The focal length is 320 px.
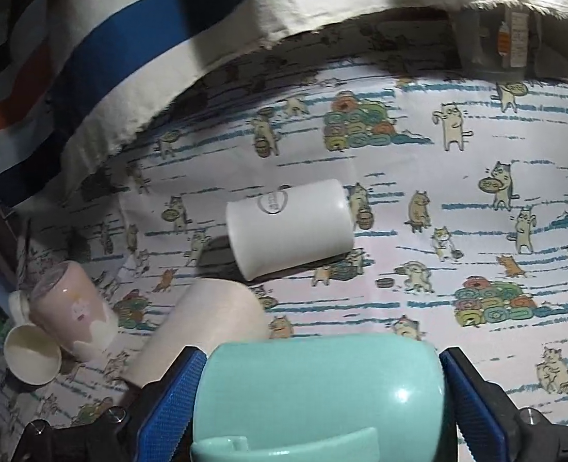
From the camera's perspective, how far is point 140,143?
386mm

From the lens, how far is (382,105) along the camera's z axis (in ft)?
0.949

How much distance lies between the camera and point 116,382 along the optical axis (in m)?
0.257

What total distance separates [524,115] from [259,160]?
29.6cm

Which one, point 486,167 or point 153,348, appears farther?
point 486,167

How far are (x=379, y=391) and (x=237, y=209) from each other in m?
0.235

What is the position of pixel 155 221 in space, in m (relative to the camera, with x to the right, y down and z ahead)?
(-0.183, -0.016, 0.424)

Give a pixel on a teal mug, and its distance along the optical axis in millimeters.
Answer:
(323,430), 75 millimeters

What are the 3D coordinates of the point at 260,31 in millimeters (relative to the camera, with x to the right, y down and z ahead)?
(-23, -162, 221)

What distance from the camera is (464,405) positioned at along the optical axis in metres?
0.073

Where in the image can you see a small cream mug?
(31, 353)

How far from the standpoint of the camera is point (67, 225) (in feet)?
1.572

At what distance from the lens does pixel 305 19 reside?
214 mm

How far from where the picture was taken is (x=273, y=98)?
342 mm

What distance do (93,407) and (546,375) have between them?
1.294 feet

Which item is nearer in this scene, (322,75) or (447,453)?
(447,453)

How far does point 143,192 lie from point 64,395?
0.283 m

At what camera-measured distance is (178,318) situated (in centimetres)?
20.9

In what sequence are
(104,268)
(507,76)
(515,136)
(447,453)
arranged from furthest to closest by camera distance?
1. (104,268)
2. (515,136)
3. (507,76)
4. (447,453)

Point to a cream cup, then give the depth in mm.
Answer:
[207,327], 199 mm
